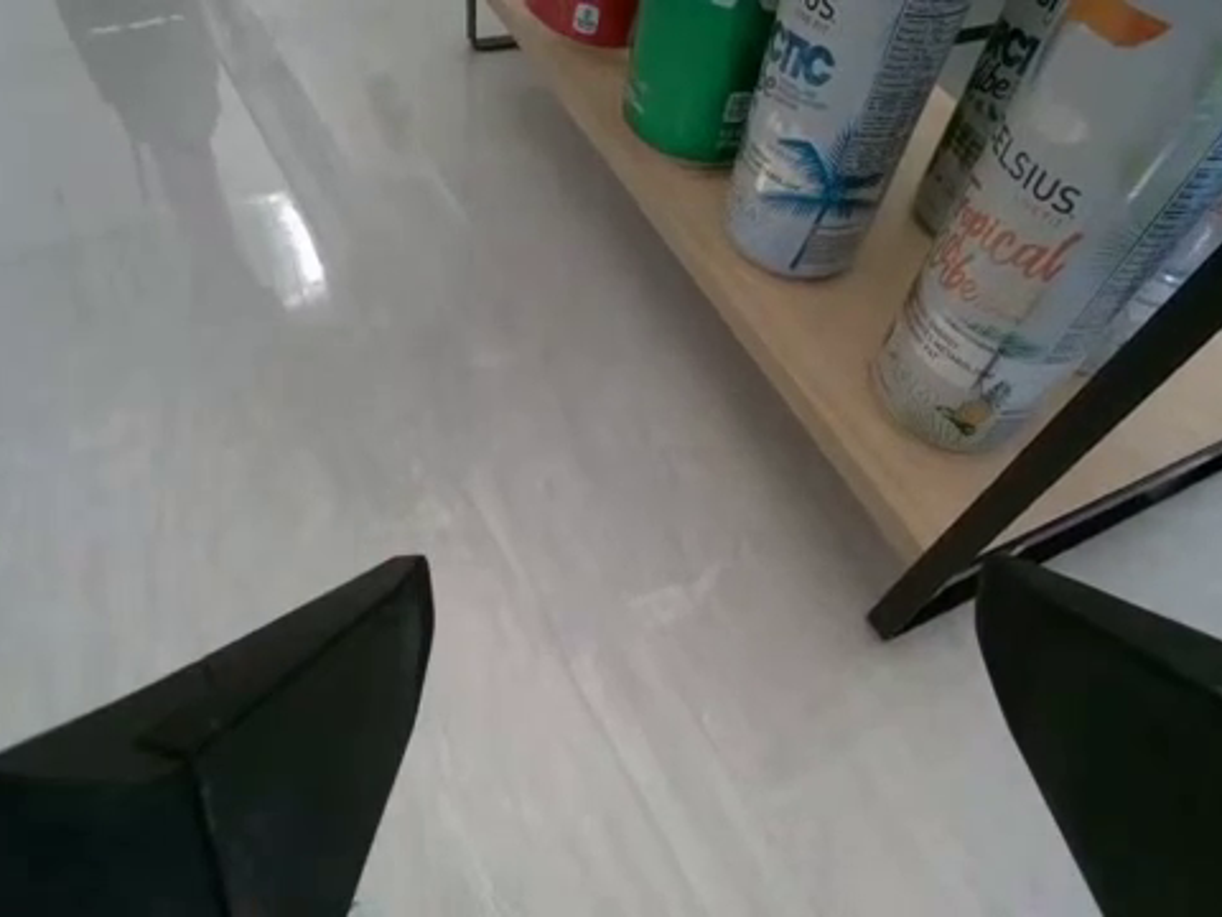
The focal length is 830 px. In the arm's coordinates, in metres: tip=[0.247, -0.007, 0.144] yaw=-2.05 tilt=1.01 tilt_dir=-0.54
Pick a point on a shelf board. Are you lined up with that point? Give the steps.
Shelf board: pixel (810, 327)
Going straight down, the gripper lands at: (619, 848)
Error right in the picture ~ 0.066 m
Error up in the picture ~ 0.173 m
Picture right, in the arm's axes = (cos(yaw), sin(yaw)) = (cos(-2.05), sin(-2.05)) = (-0.461, -0.887)
Picture up, in the arm's axes = (-sin(yaw), cos(yaw)) = (0.887, -0.461)
Move = error right * picture right + error up * picture up = 0.066 * (-0.461, -0.887) + 0.173 * (0.887, -0.461) = (0.123, -0.138) m
Goal = tip + move = (0.247, -0.007) + (0.123, -0.138) = (0.370, -0.145) m
Length of the move = sqrt(0.123**2 + (-0.138)**2) = 0.185 m
Lined up (within 0.02 m)? 0.185 >= 0.02, so no
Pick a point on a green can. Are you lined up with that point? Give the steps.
Green can: pixel (698, 36)
Going straight down, the gripper lands at: (619, 848)
Error right in the picture ~ 0.018 m
Error up in the picture ~ 0.263 m
Picture right, in the arm's axes = (cos(yaw), sin(yaw)) = (cos(-2.05), sin(-2.05)) = (-0.461, -0.887)
Picture up, in the arm's axes = (-sin(yaw), cos(yaw)) = (0.887, -0.461)
Move = error right * picture right + error up * picture up = 0.018 * (-0.461, -0.887) + 0.263 * (0.887, -0.461) = (0.225, -0.137) m
Goal = tip + move = (0.247, -0.007) + (0.225, -0.137) = (0.472, -0.144) m
Length of the move = sqrt(0.225**2 + (-0.137)**2) = 0.263 m
Lined up (within 0.02 m)? 0.263 >= 0.02, so no
